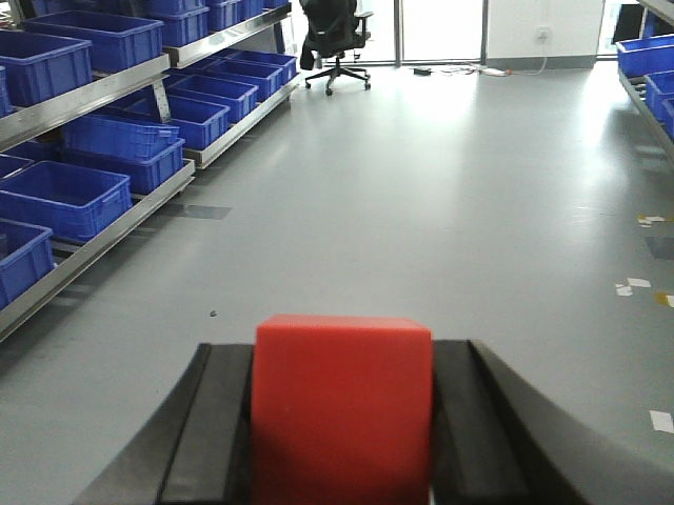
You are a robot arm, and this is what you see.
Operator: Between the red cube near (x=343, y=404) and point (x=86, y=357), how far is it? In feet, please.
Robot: 6.1
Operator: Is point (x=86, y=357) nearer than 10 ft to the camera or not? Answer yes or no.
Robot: yes
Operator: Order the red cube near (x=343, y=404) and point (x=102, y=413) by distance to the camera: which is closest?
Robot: red cube near (x=343, y=404)
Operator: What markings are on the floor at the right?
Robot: Small white and yellow patches
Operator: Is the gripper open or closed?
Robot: The gripper looks closed around a red block.
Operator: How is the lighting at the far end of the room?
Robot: Bright, with overexposed windows
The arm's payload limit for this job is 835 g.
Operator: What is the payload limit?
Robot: 835 g
